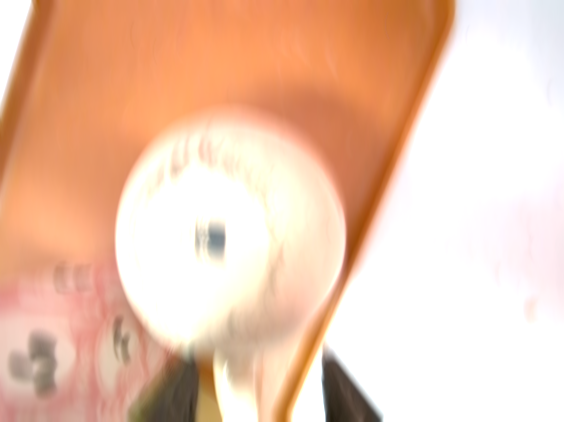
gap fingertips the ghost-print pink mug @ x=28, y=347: 3.0 in.
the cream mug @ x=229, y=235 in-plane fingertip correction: 0.3 in left / 1.9 in up.
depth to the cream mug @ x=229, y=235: 3.1 in.
